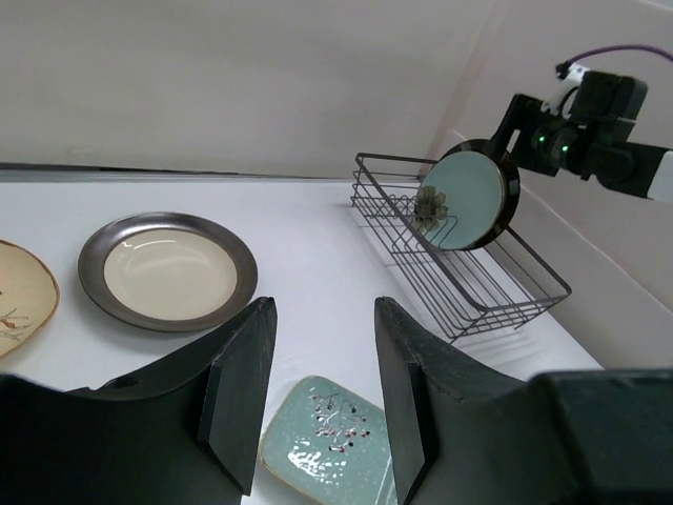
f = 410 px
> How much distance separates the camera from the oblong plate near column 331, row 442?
0.456 m
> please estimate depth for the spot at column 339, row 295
0.652 m
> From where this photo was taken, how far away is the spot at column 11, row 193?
0.573 m
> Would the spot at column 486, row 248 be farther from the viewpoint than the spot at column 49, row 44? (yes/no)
yes
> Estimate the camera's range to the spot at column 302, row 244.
0.714 m
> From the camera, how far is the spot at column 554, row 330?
0.792 m
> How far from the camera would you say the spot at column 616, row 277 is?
0.769 m
